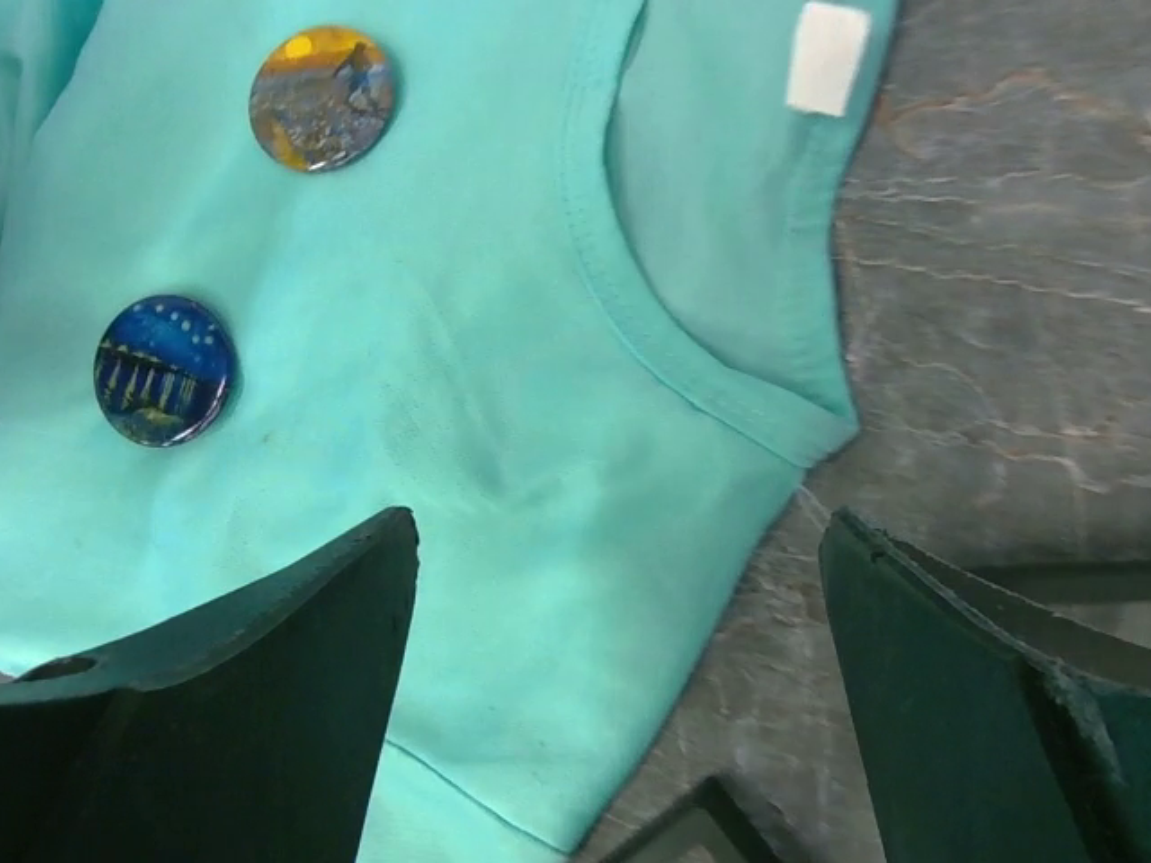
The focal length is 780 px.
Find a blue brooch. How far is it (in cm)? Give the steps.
Pixel: (166, 360)
Edges: (111, 423), (216, 318)
Apparent size = sqrt((216 - 111)^2 + (423 - 318)^2) = 148 px
Actual size ≈ 4.3 cm
Distance = focal length * actual size / apparent size = 780 * 4.3 / 148 = 22.7 cm
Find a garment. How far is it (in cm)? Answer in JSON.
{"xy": [520, 301], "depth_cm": 20.9}
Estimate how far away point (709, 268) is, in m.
0.203
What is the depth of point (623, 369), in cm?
20.3
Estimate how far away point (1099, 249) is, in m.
0.187
